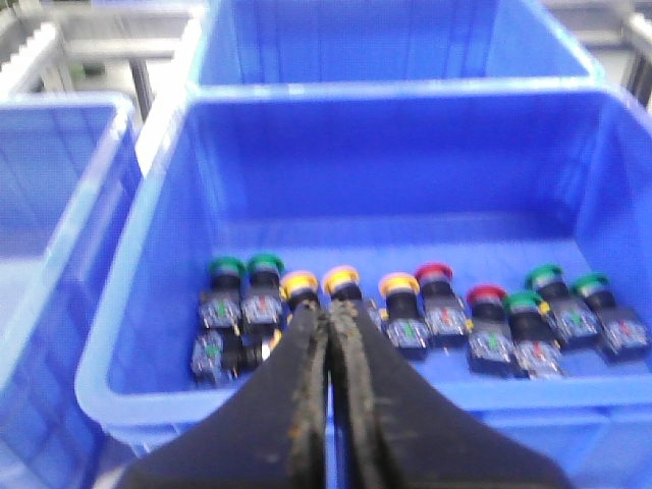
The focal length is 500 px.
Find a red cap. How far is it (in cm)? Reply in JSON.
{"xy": [487, 289], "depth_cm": 46.8}
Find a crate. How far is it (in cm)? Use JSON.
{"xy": [261, 41], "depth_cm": 74.0}
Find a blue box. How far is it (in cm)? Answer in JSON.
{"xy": [496, 180], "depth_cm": 55.1}
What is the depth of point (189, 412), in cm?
24.8
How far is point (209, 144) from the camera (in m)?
0.497
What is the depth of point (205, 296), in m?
0.457
